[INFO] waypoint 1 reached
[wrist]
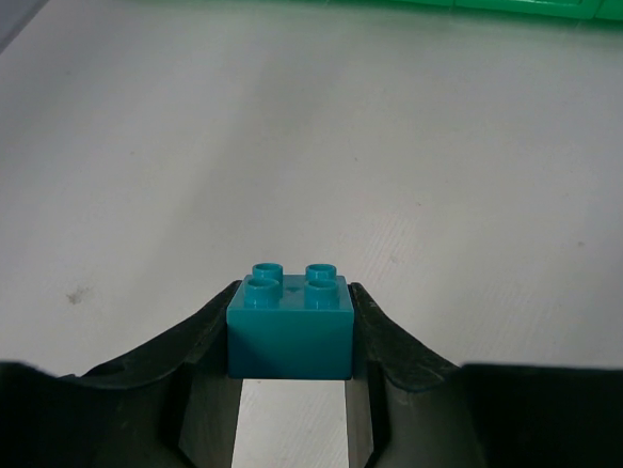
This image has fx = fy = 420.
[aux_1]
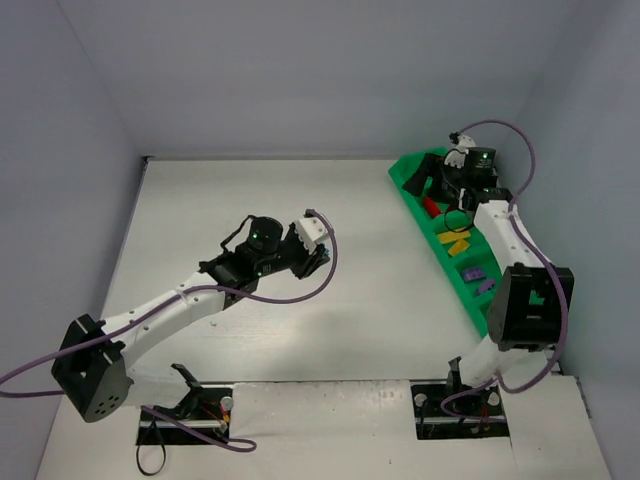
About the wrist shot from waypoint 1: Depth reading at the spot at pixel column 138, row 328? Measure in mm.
341 mm
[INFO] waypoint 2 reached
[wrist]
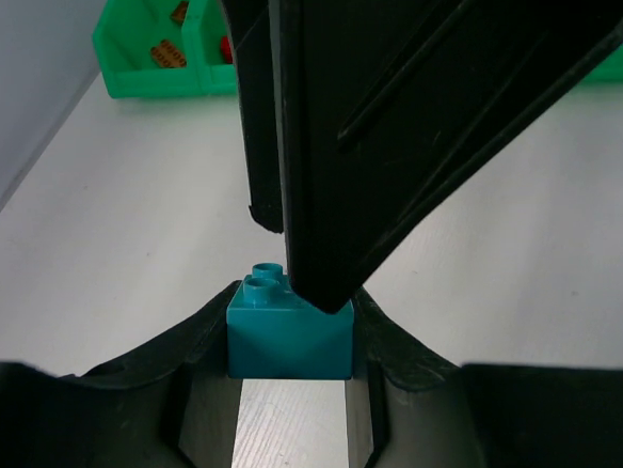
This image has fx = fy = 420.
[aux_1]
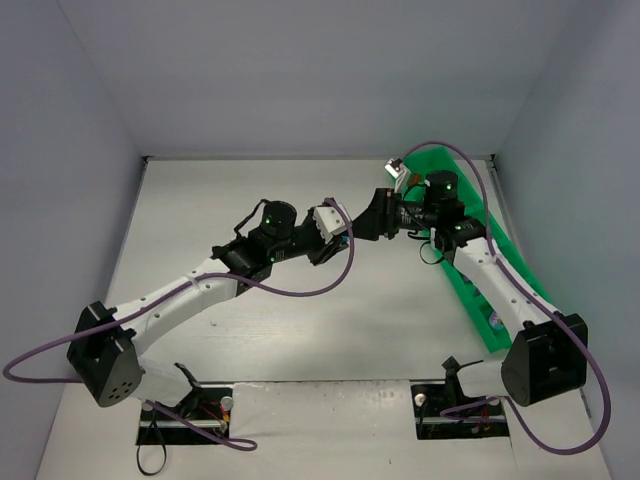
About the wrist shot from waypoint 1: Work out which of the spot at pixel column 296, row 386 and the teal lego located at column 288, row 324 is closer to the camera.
the teal lego located at column 288, row 324
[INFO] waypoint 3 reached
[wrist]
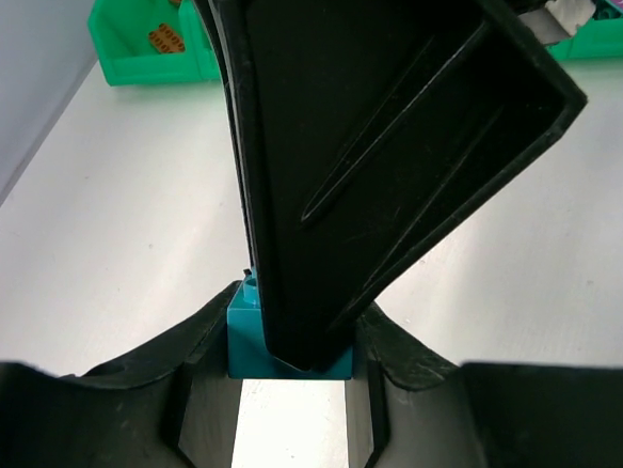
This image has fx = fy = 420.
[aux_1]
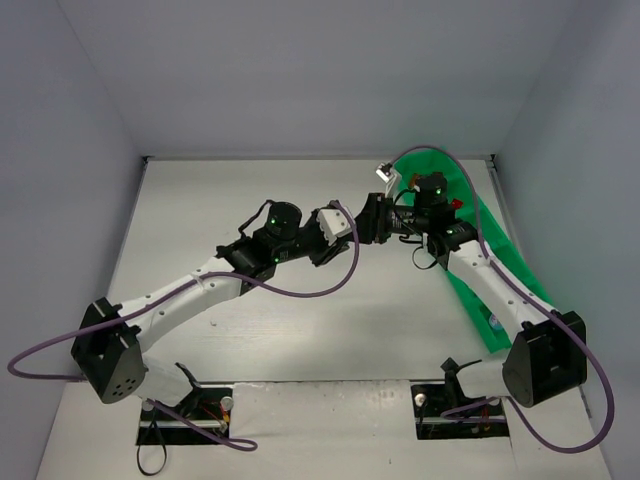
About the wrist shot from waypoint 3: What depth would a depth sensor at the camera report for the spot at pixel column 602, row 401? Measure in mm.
32 mm
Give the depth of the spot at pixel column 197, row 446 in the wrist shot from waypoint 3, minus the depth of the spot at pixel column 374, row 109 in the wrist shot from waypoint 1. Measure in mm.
-309 mm
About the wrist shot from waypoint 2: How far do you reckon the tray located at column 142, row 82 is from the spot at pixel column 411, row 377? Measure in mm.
502 mm
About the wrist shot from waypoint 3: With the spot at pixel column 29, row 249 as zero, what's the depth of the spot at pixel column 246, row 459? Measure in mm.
-122 mm
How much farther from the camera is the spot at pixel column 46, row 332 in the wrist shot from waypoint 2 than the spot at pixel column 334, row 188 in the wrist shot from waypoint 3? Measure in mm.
333 mm
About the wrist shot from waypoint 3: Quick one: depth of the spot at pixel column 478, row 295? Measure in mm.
346 mm
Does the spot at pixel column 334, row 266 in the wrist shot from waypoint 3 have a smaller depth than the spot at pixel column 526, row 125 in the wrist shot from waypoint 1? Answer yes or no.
yes
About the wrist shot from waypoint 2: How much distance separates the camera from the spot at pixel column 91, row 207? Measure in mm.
470 mm
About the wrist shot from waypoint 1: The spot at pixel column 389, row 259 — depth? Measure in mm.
341 mm
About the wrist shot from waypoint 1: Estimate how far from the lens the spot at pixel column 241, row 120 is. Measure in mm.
397 mm
